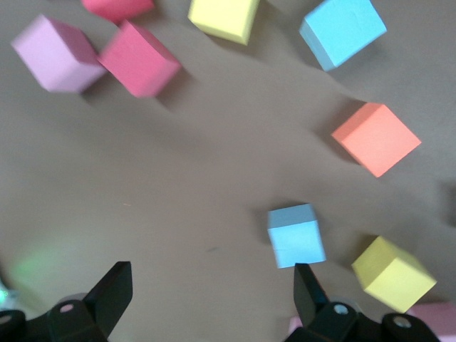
[request] how far to strafe and how far to raise or lower to aim at the red cube near (139, 58)
In mm, please. Answer in JSON. Use signs: + is left and up.
[reply] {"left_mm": 96, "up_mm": 183}
[request] So if I just push forward from here, do I pass within 50 millimetres of the light blue cube near (296, 235)? Answer in JSON.
[reply] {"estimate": false}
[request] In the wrist-mounted camera's picture, how far above or below the tool's aim does the orange cube near (375, 139) appear, in mm? Answer in JSON. Positive means up.
[reply] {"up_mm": 88}
[request] What's the approach-axis offset to the orange cube near (375, 139) from the fingertips, in mm? Answer in JSON.
[reply] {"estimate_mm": 154}
[request] Along the viewing direction, how far away is the red cube near (139, 58), in mm? Answer in JSON.
[reply] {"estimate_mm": 321}
[request] Left or right: which way must the jaws travel to line up with the orange cube near (375, 139)? Answer in JSON.
[reply] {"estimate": "right"}
